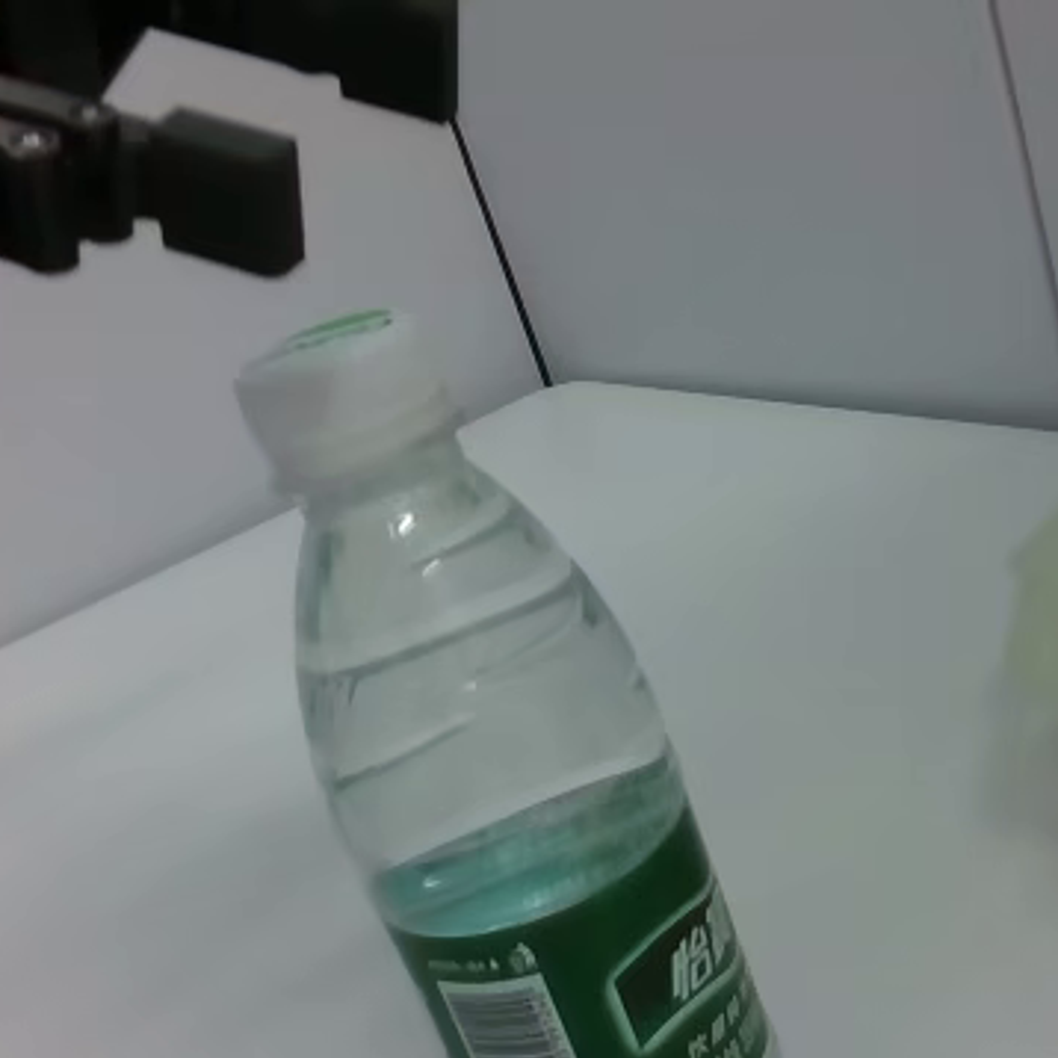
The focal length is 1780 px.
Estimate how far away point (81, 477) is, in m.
0.843
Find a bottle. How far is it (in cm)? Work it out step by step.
Pixel: (492, 752)
Edges: (350, 847), (662, 728)
Size in pixels = √((662 − 350)² + (847 − 728)²) = 334 px
Actual size ≈ 5.8 cm
Distance = focal length × actual size / size in pixels = 1780 × 5.8 / 334 = 30.9 cm
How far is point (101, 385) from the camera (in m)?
0.840
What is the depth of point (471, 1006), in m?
0.311
